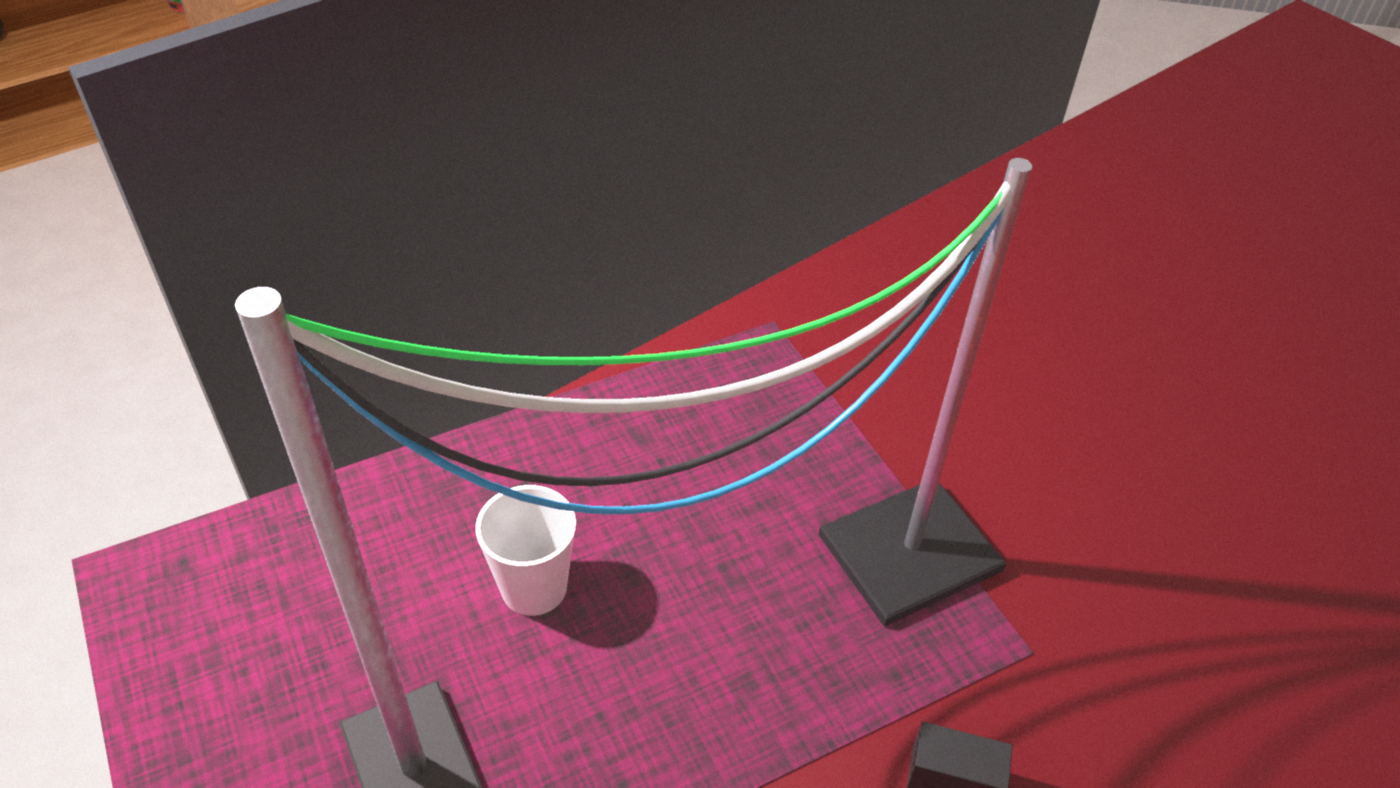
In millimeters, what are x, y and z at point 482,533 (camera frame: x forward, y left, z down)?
(871, 162, 104)

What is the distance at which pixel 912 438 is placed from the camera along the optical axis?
1052 millimetres

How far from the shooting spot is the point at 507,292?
1.409 m

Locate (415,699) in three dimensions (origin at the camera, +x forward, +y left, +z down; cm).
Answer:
(84.6, 20.6, 22.1)

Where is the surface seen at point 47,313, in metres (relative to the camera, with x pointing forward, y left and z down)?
(2.117, 1.181, -0.146)

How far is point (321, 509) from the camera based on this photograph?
22.90 inches

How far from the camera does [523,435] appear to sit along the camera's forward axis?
1.038m

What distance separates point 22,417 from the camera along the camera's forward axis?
195.0 centimetres

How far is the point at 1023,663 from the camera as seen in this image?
901 millimetres

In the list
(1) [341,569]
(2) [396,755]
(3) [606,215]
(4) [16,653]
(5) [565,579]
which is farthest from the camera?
(4) [16,653]

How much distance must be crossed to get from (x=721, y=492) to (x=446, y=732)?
0.271 m

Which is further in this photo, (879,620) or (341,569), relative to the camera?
(879,620)

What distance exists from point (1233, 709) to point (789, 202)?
98.1cm

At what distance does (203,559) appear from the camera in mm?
939

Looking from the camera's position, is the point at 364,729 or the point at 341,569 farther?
the point at 364,729

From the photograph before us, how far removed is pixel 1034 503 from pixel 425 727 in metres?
0.533

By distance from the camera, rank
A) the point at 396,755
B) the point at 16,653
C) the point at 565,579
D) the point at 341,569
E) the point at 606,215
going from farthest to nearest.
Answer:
the point at 16,653
the point at 606,215
the point at 565,579
the point at 396,755
the point at 341,569

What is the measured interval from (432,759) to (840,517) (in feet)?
1.251

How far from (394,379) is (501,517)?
1.179 ft

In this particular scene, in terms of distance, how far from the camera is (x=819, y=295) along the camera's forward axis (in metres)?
1.177

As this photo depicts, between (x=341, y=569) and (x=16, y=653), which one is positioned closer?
(x=341, y=569)

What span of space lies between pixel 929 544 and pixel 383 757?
450 mm

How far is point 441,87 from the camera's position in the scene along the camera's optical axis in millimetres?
1167
